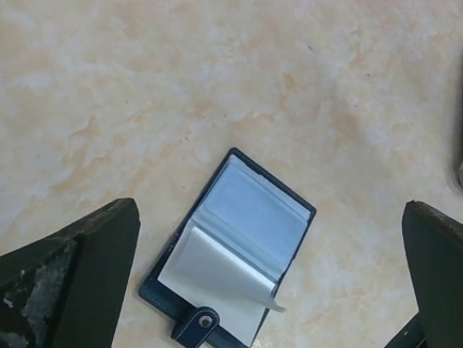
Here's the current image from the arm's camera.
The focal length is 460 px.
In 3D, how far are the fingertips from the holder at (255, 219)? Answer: My estimate: 26.6 centimetres.
